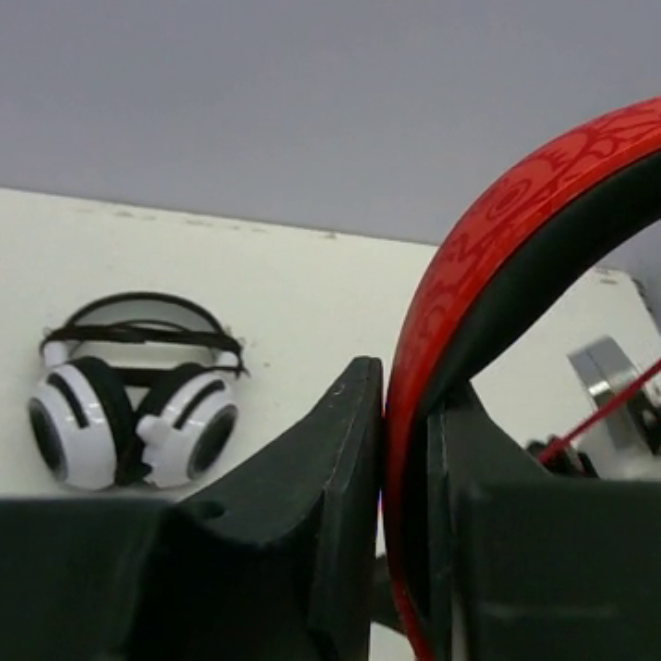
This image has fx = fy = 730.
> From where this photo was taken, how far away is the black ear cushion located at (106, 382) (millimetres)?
~527 millimeters.
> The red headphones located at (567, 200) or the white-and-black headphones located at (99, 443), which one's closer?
The red headphones.
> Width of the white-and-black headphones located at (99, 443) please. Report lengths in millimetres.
~138 millimeters.
